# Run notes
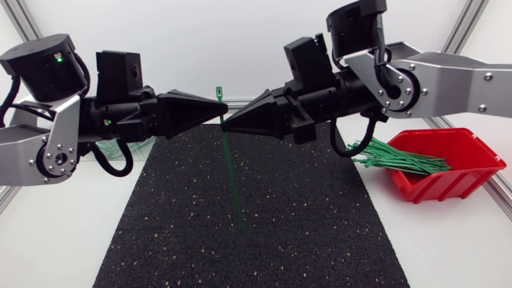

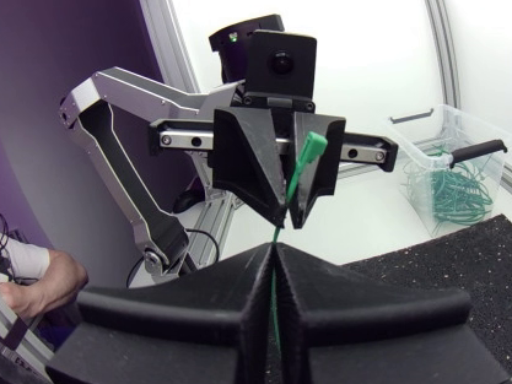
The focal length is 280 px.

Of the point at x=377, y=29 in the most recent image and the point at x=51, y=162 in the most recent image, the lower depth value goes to the point at x=377, y=29 in the most recent image.
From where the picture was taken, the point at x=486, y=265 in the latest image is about 0.313 m away.
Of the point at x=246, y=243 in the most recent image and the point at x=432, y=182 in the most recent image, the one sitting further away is the point at x=246, y=243 in the most recent image.
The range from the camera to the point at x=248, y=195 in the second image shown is 0.147 m.
